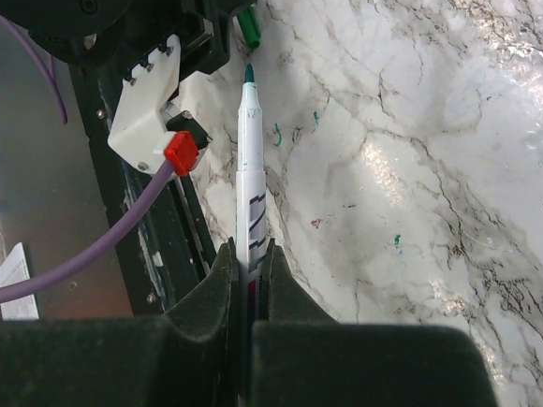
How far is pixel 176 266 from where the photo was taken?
1.228 feet

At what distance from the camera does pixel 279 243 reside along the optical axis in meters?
0.291

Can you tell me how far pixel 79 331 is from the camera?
1.34 inches

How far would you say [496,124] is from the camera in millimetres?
198

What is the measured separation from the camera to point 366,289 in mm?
245

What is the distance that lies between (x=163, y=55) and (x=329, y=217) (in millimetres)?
151

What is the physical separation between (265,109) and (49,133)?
0.432 meters

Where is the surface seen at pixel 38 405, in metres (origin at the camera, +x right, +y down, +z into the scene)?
(-0.019, 0.017, 0.030)

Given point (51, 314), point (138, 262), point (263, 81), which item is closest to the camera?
point (263, 81)

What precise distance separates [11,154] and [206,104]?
1.743 ft

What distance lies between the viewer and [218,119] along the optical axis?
334mm

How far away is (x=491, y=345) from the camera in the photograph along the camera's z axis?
199mm

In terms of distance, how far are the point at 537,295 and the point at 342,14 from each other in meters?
0.212

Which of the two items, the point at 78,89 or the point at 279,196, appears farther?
the point at 78,89

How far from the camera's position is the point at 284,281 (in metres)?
0.103

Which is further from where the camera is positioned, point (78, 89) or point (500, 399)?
point (78, 89)

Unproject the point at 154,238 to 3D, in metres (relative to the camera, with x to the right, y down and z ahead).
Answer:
(-0.128, 0.038, 0.399)

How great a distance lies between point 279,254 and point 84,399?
102 millimetres

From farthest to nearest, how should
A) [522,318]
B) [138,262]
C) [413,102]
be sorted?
[138,262]
[413,102]
[522,318]

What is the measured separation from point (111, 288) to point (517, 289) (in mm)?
417

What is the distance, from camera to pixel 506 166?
19.5 centimetres

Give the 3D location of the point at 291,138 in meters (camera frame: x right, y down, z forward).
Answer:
(0.015, -0.050, 0.284)
